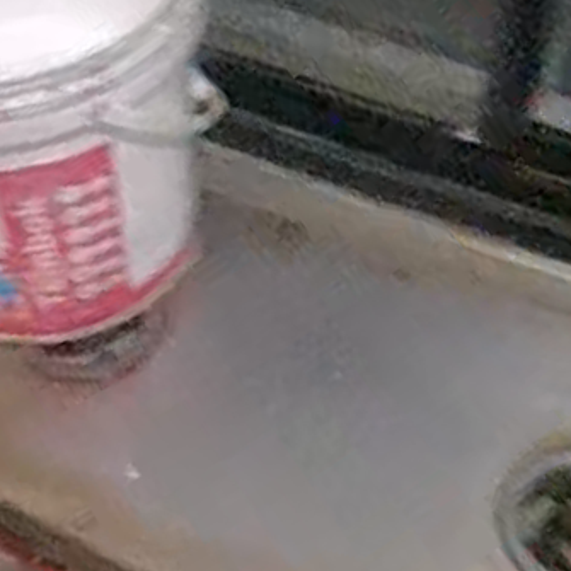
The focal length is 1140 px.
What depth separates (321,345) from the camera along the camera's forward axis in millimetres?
1069

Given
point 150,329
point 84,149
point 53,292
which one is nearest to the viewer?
point 84,149

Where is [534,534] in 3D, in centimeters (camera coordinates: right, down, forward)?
(19.1, 19.1, 89.5)

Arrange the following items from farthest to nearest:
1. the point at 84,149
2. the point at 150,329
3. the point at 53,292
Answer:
the point at 150,329 > the point at 53,292 > the point at 84,149

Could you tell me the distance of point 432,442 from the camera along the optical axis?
3.596 feet

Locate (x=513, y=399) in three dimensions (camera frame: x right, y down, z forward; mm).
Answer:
(213, 106, 1079)

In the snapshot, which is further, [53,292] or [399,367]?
[399,367]

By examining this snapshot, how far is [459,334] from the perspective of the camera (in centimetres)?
107.6

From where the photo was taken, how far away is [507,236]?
105.7 centimetres

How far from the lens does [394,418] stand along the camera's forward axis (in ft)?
3.599

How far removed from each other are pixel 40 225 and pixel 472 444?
47.2cm

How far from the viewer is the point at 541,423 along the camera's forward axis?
3.519 feet

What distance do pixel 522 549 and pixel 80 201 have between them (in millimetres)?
426

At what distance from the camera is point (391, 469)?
3.620 ft

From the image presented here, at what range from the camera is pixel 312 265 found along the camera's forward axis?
105.0cm

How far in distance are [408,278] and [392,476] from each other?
19.2 centimetres

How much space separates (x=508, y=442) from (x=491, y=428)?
0.020m

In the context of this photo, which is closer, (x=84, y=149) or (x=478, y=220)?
(x=84, y=149)

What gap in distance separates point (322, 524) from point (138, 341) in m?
0.258

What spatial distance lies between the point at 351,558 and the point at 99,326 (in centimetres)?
33.9

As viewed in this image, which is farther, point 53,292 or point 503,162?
point 503,162

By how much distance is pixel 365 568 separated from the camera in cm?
110.7

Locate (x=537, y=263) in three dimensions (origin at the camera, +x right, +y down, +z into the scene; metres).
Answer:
(0.232, -0.021, 1.057)
